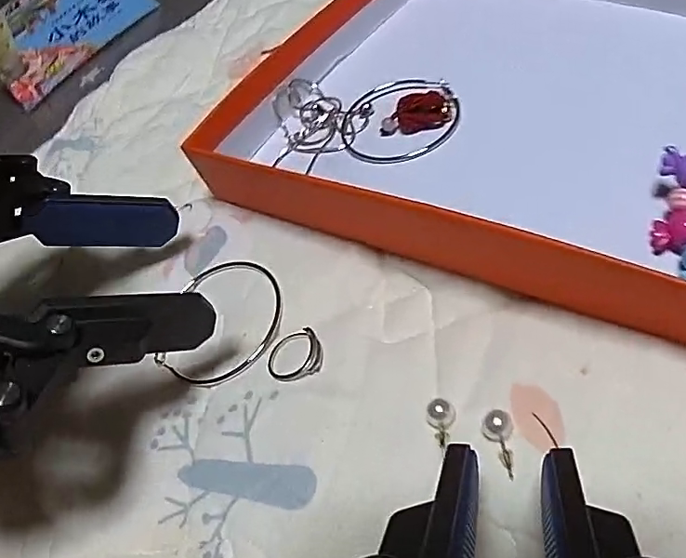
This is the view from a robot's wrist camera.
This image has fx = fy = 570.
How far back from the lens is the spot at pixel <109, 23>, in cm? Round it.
42

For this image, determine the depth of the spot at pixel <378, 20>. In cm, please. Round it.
28

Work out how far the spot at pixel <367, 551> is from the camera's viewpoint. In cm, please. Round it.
13

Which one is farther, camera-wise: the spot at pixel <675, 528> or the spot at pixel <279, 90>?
spot at pixel <279, 90>

